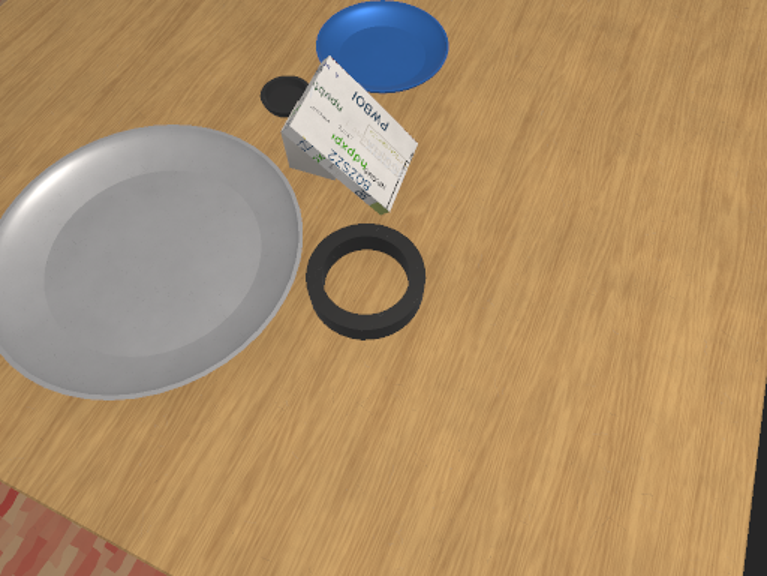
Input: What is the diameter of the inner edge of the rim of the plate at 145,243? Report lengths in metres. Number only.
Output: 0.272
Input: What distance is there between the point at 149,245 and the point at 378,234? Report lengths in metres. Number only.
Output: 0.215
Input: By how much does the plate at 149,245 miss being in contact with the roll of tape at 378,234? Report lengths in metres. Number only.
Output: 0.007
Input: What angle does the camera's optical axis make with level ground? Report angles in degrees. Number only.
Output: 64
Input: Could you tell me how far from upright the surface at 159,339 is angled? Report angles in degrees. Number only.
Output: 90
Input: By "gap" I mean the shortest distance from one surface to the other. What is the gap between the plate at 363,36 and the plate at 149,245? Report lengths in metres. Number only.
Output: 0.124
